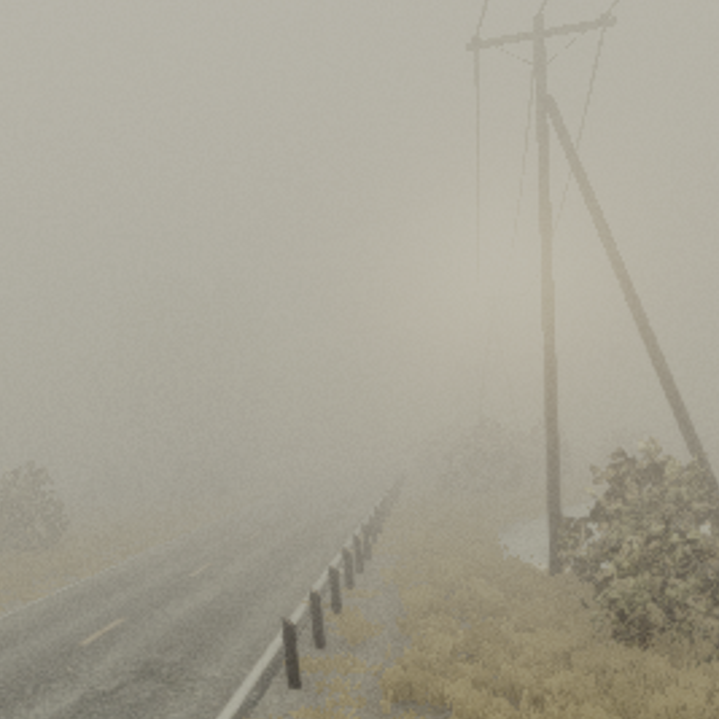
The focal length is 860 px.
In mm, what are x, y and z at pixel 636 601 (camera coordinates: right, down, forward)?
(3791, 3519, 12755)

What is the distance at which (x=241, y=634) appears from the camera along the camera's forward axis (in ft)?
50.5

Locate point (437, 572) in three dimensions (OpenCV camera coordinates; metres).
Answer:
(1.66, 5.01, 20.03)

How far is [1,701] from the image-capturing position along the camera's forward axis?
37.6ft

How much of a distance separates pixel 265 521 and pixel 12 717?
25.3 meters

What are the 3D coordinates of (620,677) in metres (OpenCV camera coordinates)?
(3.07, 3.92, 10.81)

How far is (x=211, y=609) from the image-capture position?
17581mm

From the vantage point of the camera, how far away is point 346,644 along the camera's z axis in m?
15.1

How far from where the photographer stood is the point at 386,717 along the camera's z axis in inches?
437

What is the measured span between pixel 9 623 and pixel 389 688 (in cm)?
1013

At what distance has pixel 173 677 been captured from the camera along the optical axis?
12611 millimetres

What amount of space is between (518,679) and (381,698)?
1.92 m

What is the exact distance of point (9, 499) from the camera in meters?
31.3

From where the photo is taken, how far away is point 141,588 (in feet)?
68.1
